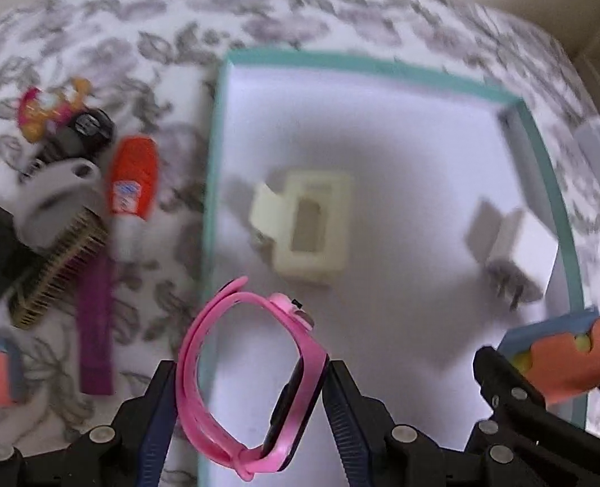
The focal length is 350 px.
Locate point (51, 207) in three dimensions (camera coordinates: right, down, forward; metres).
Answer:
(-0.132, -0.023, 0.150)

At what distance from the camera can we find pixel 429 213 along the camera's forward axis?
204 mm

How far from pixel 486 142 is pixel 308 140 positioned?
14.2 cm

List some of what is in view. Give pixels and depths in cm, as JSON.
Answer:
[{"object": "purple strap", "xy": [96, 328], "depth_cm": 15.5}, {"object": "floral bedcover", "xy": [194, 19], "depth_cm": 25.2}, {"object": "cream hair clip", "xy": [307, 227], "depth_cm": 16.3}, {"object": "orange tube", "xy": [132, 182], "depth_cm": 17.4}, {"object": "teal-rimmed white tray", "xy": [214, 165], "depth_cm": 16.8}, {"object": "comb", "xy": [59, 266], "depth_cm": 14.9}]

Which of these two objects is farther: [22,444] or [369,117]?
[369,117]

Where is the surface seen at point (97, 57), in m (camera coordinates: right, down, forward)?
(-0.167, -0.170, 0.232)

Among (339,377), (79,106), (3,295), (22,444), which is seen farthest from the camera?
(79,106)

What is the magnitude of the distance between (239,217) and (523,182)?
21.4cm

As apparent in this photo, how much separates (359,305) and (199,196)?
0.357 ft

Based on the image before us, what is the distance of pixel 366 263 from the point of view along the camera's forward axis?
0.188m

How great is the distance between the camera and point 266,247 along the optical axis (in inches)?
7.29

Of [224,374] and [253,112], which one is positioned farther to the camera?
[253,112]

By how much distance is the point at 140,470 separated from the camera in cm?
5.9

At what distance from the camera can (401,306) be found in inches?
7.18

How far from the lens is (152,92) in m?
0.219

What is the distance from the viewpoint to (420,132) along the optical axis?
22.5 cm

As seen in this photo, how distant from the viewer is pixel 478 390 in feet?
0.561

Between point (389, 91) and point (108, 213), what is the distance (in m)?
0.206
